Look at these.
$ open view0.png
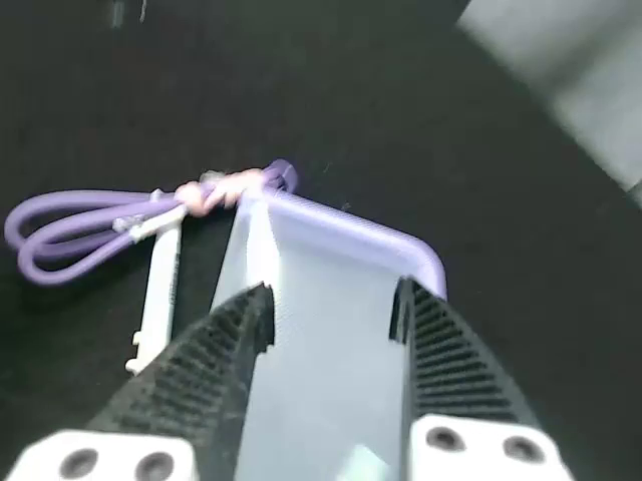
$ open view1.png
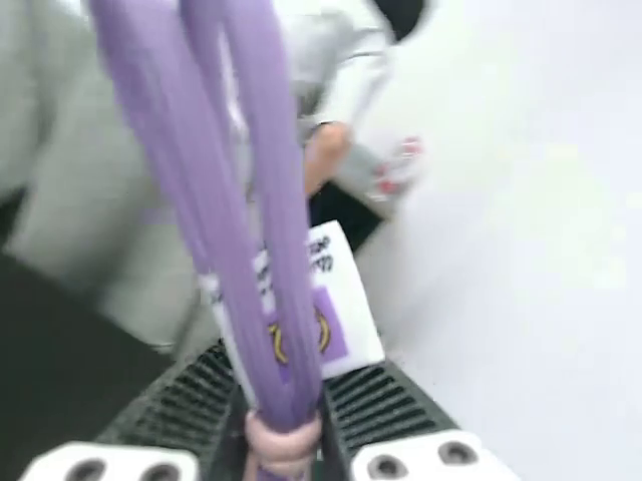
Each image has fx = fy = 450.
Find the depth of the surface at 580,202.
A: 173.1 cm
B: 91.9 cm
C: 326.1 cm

B

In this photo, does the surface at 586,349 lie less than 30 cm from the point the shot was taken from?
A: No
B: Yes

A

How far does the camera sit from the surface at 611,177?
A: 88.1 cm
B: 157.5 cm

A

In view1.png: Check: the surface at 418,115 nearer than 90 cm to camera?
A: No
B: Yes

A

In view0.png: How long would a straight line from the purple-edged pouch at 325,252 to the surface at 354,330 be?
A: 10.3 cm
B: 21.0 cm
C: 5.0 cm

C

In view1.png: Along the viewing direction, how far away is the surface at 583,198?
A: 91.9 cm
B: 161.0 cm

A

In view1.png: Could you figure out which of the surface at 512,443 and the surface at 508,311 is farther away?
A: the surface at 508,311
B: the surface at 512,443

A

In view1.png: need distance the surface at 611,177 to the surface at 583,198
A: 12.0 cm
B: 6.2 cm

B

